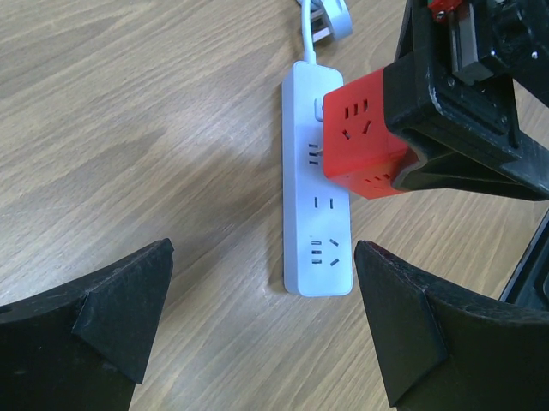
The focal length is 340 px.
The spot at column 51, row 369 lies at roughly 7.2 centimeters from the camera.
Measured point to point, the spot at column 222, row 59 and the spot at column 432, row 394 are 25.1 centimeters apart.
The spot at column 121, row 125 is at a depth of 21.9 centimeters.
From the camera's viewpoint, the closer of the spot at column 340, row 36 and the spot at column 432, row 394 is the spot at column 432, row 394.
